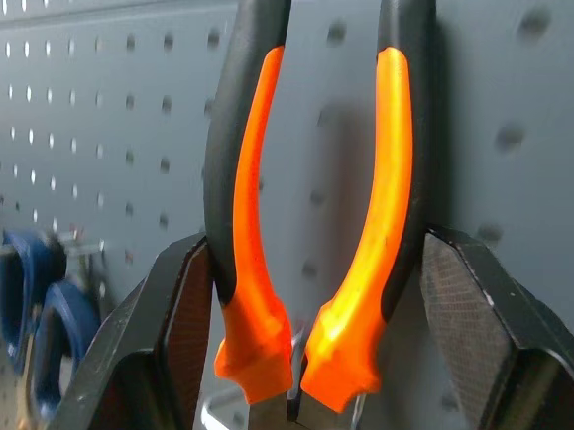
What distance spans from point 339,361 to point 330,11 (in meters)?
0.092

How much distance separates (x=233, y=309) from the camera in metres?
0.087

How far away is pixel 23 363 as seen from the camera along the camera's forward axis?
19.1 centimetres

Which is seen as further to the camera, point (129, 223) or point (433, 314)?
point (129, 223)

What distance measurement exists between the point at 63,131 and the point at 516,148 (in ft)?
0.638

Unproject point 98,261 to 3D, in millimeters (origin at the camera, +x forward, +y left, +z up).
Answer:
(191, 94, -23)

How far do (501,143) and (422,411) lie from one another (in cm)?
7.4

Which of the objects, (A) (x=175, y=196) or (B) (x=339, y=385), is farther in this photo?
(A) (x=175, y=196)

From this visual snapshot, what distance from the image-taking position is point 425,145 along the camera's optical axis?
85 mm

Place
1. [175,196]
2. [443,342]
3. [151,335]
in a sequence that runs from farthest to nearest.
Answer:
[175,196], [443,342], [151,335]

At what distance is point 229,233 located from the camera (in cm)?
8.3

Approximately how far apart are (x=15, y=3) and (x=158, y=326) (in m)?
0.227

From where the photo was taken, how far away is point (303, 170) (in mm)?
122

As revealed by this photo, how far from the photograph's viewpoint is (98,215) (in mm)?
185

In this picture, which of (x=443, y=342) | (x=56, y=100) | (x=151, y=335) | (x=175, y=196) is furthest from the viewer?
(x=56, y=100)

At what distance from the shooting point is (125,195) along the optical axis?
17.0 centimetres

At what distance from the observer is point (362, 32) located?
0.341 ft

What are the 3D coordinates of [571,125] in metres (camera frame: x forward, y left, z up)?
(0.084, -0.062, 0.019)

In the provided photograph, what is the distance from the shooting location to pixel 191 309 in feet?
0.246

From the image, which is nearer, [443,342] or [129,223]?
[443,342]

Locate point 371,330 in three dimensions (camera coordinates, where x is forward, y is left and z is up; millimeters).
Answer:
(86, -18, -25)

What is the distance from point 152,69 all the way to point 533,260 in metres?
0.139

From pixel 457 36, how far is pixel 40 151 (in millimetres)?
210
